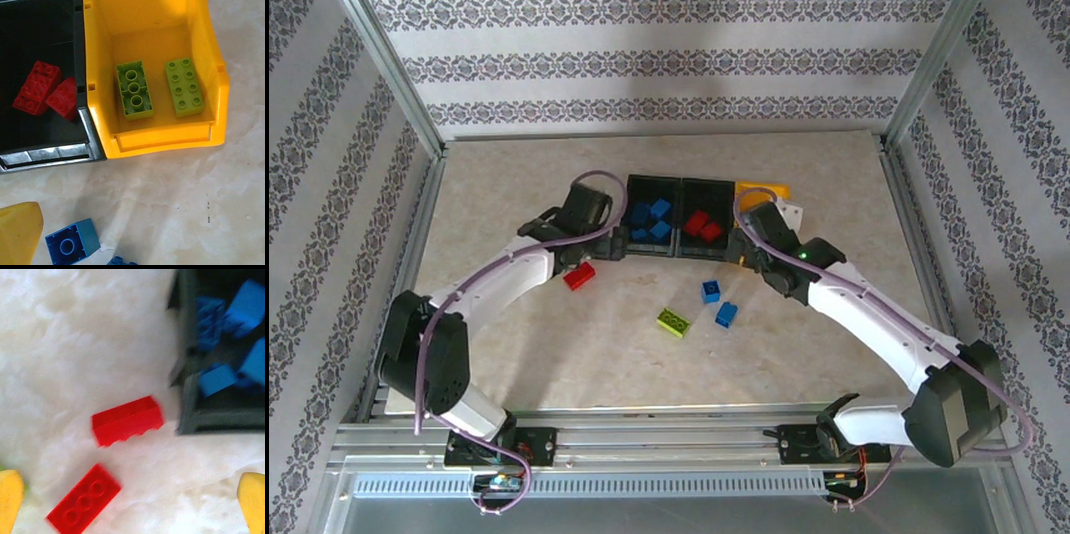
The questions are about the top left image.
Q: The gripper must shift which way to line up with the yellow bin at 142,13, left or right?
A: left
Q: Robot, how far up or down in your own frame do you need to shift to line up with the yellow bin at 142,13, in centimeters? Digits only. Use signs: + is up.
A: 7.5
Q: How far to go forward till I'm level with the yellow bin at 142,13, in centimeters? Digits only.
A: 23.7
